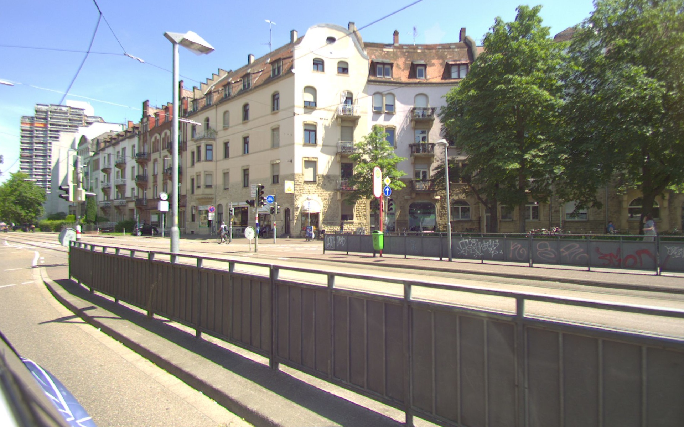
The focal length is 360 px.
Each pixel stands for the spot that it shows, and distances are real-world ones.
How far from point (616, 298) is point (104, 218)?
254 feet

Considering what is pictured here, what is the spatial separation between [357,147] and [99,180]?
2459 inches

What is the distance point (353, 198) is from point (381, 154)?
626cm

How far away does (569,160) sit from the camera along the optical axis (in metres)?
18.9

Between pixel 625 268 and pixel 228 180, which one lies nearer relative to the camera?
pixel 625 268

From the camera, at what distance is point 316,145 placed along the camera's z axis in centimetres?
3362

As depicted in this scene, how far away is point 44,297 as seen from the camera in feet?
27.0

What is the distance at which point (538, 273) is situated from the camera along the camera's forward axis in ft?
32.8

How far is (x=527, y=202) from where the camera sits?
19.4 meters

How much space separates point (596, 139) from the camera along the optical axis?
1849 cm

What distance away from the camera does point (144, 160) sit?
5662cm

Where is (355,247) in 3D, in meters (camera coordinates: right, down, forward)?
(0.76, 1.43, 14.95)

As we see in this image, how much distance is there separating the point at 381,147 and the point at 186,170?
2840 centimetres

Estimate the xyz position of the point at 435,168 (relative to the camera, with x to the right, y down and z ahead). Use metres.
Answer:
(9.84, -4.21, 35.30)

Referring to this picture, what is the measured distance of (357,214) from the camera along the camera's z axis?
34348 mm

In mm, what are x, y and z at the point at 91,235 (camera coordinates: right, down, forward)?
(-39666, 3609, 57434)

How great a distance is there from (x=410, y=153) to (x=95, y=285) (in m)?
31.8

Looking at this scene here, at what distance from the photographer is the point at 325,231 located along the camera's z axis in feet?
110

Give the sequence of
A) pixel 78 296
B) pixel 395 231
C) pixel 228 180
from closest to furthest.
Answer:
pixel 78 296 → pixel 395 231 → pixel 228 180

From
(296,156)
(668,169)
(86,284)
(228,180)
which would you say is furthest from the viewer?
(228,180)

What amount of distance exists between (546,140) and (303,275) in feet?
50.6

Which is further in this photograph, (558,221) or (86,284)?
(558,221)

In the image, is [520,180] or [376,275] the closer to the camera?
[376,275]
